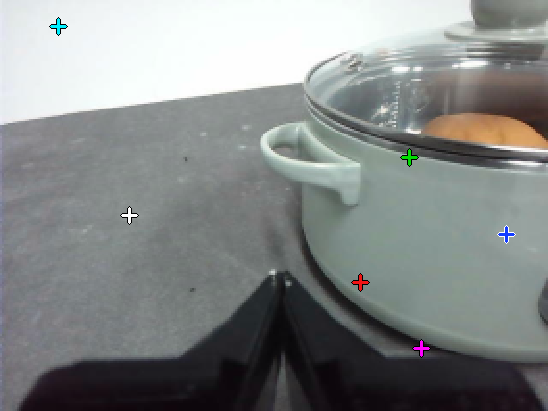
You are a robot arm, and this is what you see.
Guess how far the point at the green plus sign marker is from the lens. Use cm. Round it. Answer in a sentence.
It's roughly 18 centimeters from the lens.
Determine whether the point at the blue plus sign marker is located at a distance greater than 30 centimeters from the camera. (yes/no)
no
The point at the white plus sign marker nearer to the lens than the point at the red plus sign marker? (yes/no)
no
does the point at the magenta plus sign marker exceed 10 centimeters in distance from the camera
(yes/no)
yes
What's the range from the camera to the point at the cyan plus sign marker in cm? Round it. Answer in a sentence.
I'd estimate 63 centimeters.
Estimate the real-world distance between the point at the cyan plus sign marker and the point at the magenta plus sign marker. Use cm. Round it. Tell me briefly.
71 centimeters
